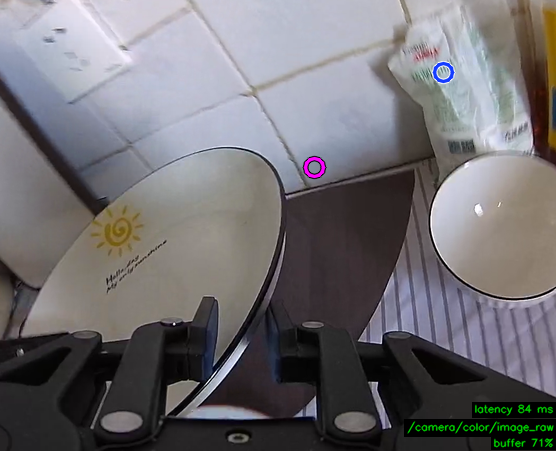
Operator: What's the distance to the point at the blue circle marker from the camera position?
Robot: Approximately 10.7 inches.
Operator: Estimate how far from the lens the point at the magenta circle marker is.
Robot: Somewhere near 16.0 inches.
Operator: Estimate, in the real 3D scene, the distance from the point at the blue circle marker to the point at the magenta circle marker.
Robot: 6.8 inches
